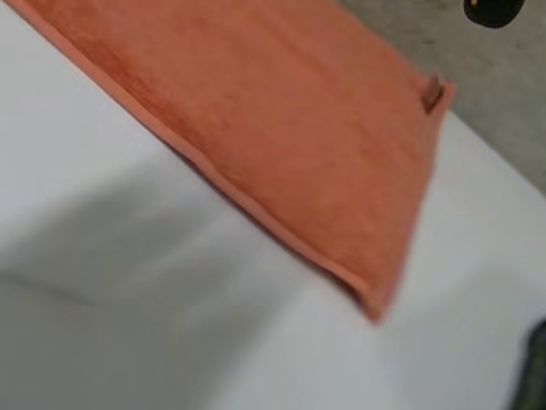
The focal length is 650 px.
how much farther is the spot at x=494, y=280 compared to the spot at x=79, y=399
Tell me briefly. Around 23.3 cm, I think.
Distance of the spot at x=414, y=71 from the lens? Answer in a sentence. I'd estimate 62.7 cm.
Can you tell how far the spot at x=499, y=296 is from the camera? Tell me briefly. About 42.5 cm from the camera.
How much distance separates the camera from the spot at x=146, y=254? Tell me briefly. 25.9 cm.
